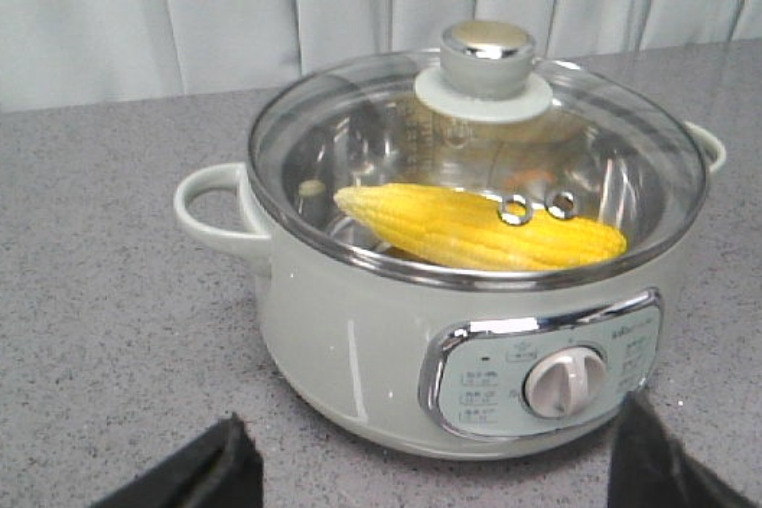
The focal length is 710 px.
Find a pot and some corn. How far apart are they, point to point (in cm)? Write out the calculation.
Pot: at (433, 360), depth ≈ 30.8 cm
Corn: at (446, 227), depth ≈ 40.6 cm
Gap in the image plane ≈ 7.0 cm
Depth gap = 40.6 - 30.8 = 9.8 cm
Straight-line distance = sqrt(gap in the image plane^2 + depth gap^2) = sqrt(7.0^2 + 9.8^2) = 12.0 cm
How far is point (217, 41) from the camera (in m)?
0.68
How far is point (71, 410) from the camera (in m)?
0.40
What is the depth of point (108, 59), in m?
0.66
